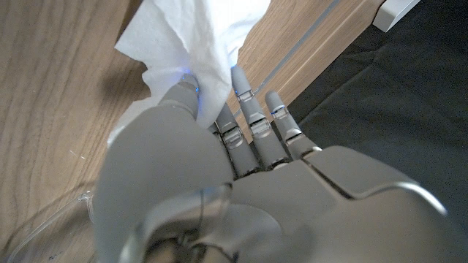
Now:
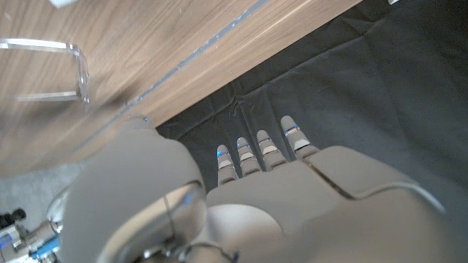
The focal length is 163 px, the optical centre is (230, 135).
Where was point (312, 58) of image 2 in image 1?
[329, 96]
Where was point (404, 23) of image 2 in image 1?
[408, 41]
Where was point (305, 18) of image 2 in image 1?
[311, 68]
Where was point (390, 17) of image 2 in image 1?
[390, 41]
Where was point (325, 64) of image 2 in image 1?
[345, 98]
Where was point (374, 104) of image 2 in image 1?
[419, 119]
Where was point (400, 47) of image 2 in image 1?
[417, 60]
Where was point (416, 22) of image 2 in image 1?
[421, 36]
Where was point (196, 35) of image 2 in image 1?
hidden
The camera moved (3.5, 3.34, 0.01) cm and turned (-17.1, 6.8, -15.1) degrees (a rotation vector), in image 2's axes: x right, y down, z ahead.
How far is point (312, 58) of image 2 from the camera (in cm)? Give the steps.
Match in image 1: (329, 96)
Lens distortion: small, but non-square pixels can throw off triangulation
Depth by eye ≈ 49.2 cm
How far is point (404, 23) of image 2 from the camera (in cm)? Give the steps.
Match in image 1: (408, 41)
Lens distortion: small, but non-square pixels can throw off triangulation
Depth by eye ≈ 40.0 cm
